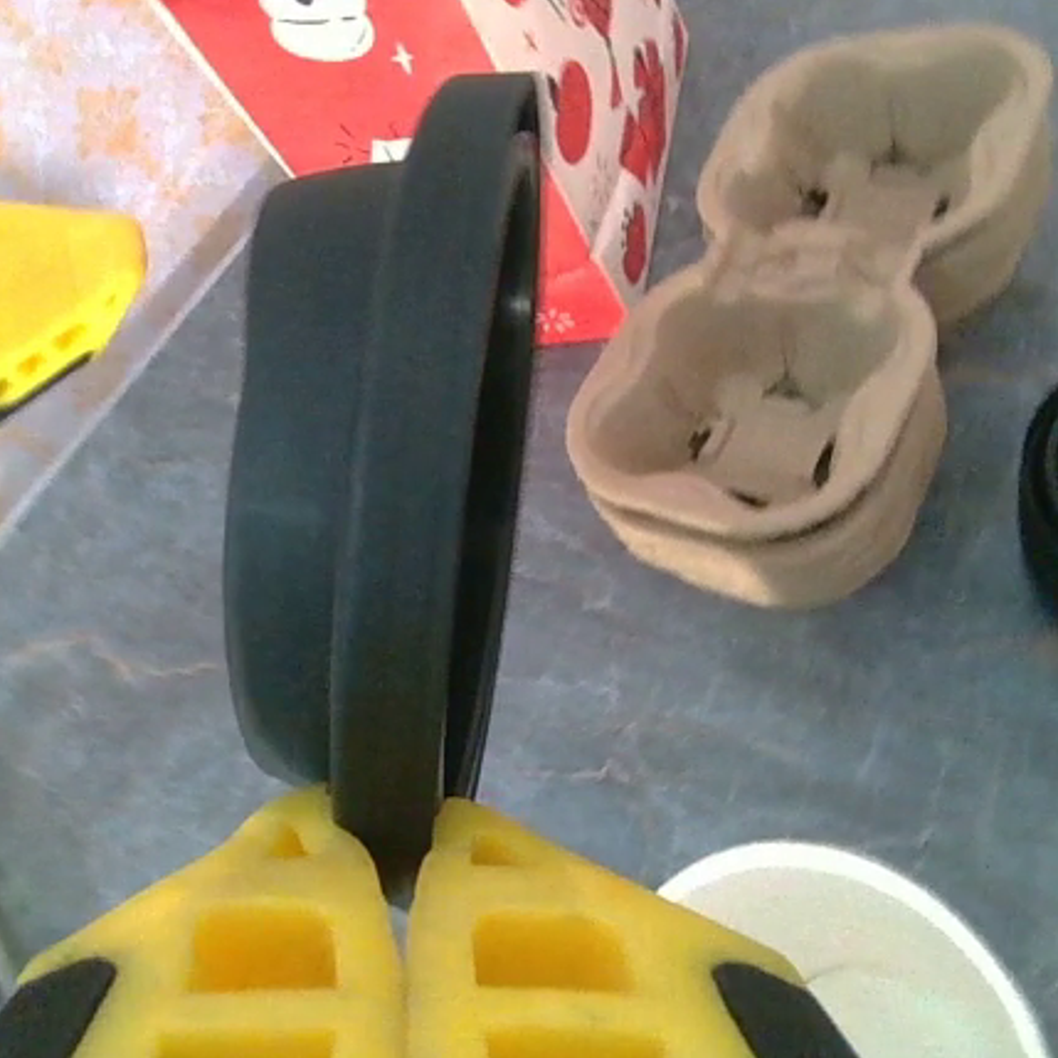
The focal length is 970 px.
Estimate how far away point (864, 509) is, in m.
0.282
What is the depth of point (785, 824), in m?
0.317
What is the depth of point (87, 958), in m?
0.064
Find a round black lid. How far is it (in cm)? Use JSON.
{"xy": [390, 440], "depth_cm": 7.1}
